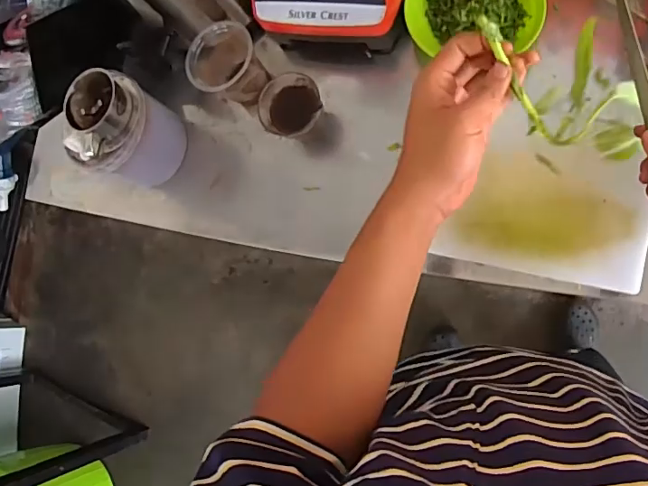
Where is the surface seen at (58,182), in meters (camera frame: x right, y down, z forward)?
(-0.430, -0.084, 0.806)

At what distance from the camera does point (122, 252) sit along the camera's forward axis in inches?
65.85

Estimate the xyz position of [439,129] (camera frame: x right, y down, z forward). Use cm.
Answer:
(8.3, -8.2, 39.2)

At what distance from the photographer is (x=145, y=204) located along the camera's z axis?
77.4cm

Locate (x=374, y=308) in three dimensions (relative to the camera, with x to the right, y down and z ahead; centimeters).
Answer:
(3.6, 4.8, 40.7)

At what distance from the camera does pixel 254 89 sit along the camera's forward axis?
2.282ft

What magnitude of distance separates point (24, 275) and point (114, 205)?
1.217m

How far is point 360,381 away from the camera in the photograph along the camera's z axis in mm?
402

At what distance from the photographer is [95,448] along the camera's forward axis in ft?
4.812

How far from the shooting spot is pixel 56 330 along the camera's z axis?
169.5 cm

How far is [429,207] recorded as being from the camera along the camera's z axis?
40.4 cm

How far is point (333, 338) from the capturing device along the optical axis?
15.89 inches

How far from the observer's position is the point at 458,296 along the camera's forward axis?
4.441ft
